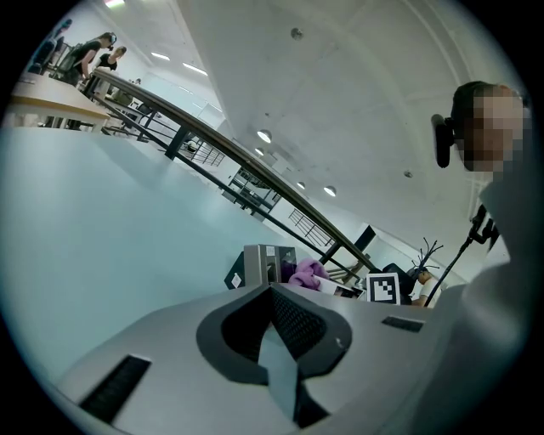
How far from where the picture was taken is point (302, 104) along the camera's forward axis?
2661 mm

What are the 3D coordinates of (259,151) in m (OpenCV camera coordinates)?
(-0.587, -3.111, 5.717)

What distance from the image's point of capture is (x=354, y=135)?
261.4 centimetres

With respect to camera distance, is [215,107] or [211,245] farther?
[215,107]

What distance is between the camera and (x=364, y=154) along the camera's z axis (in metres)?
2.905

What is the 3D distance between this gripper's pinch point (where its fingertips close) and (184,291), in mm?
155

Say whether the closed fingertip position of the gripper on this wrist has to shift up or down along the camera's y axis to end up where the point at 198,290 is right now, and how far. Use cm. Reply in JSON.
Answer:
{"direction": "down", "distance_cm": 6.3}

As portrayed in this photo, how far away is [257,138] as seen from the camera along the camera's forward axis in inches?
203.44

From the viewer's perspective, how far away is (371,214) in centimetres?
387.2

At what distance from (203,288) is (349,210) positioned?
5.688 meters

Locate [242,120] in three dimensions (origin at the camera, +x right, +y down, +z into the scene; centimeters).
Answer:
(-110.4, -365.1, 411.7)

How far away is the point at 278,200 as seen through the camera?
7.778 m

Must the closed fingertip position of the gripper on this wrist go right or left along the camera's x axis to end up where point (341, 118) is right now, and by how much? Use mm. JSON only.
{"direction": "right", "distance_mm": 1658}

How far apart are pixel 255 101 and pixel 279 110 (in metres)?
0.781

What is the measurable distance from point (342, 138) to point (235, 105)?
329.1 centimetres

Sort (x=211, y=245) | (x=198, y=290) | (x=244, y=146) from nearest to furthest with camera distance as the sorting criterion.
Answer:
(x=198, y=290)
(x=211, y=245)
(x=244, y=146)

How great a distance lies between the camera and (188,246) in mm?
233

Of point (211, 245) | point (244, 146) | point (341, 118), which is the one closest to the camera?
point (211, 245)

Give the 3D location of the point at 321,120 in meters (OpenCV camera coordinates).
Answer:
(1.319, -2.577, 2.822)

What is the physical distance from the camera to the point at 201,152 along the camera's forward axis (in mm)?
4231

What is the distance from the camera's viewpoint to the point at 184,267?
0.189 m

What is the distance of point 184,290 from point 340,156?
461.1 centimetres

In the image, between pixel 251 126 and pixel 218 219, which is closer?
pixel 218 219

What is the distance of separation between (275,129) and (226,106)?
1866mm

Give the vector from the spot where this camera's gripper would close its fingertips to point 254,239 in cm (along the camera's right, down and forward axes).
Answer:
(-7.5, 3.2, 37.8)

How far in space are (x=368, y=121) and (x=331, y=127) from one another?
40.36 inches

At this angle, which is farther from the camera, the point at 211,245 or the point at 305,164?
the point at 305,164
